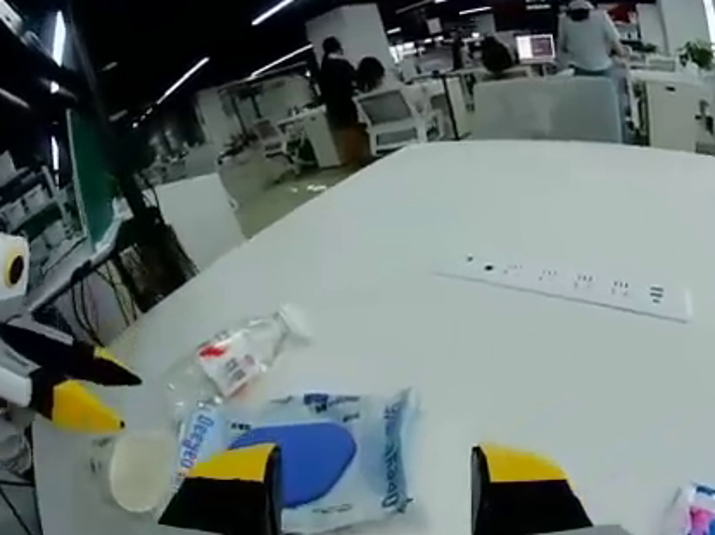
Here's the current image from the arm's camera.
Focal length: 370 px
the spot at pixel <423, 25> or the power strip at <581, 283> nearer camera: the power strip at <581, 283>
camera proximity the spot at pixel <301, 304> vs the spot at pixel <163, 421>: the spot at pixel <163, 421>
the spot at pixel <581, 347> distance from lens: 26.4 cm
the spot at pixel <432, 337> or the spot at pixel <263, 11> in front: the spot at pixel <432, 337>
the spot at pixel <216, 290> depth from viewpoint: 57.1 cm
